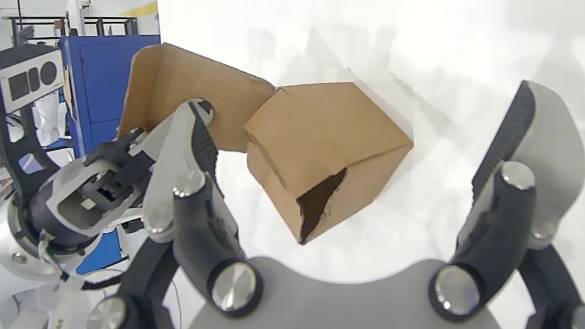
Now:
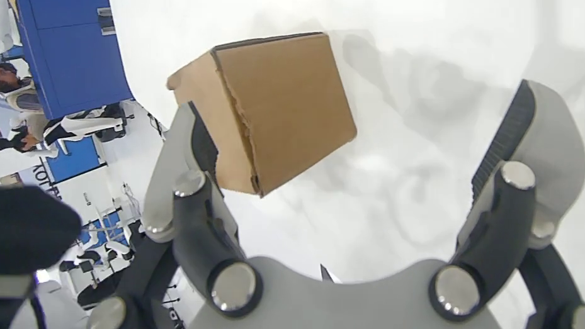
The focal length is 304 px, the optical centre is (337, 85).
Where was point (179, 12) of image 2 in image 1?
hidden
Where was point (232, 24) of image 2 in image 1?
hidden
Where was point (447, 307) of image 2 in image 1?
on the gripper
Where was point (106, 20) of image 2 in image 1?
hidden
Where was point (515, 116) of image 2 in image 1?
on the gripper
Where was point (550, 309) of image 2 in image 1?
on the gripper
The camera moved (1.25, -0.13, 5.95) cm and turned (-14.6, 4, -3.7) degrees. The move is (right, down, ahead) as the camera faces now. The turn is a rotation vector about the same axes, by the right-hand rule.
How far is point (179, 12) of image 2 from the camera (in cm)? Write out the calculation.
In image 1: hidden, so can't triangulate
Depth: about 35.5 cm
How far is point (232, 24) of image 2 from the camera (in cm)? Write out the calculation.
In image 1: hidden, so can't triangulate
Depth: about 28.4 cm
